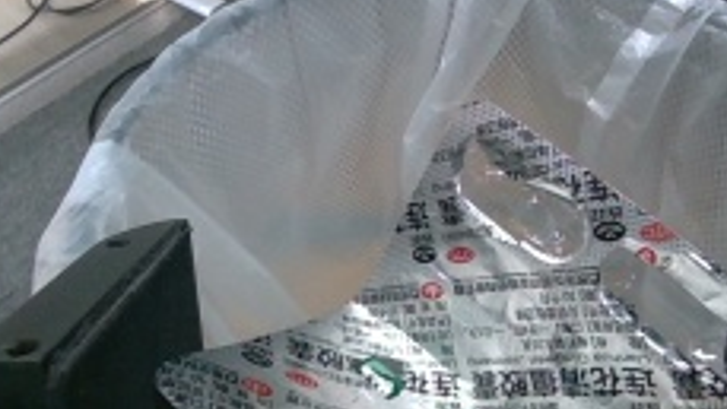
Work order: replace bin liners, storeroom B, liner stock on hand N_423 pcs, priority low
How far does the translucent white bag @ (x=290, y=128) lie from the point of view of this shot? Measure in inches. A rough figure will do.
about 11 inches
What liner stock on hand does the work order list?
The work order lists N_423 pcs of liner stock on hand.
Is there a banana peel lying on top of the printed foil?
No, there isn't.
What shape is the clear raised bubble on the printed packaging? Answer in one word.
Oval
Need to know how much deeper the surface at (x=550, y=26) is than the surface at (x=630, y=340). Measure in inches. A rough figure will do.
about 7 inches
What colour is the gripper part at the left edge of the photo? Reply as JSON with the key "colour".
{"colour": "black"}
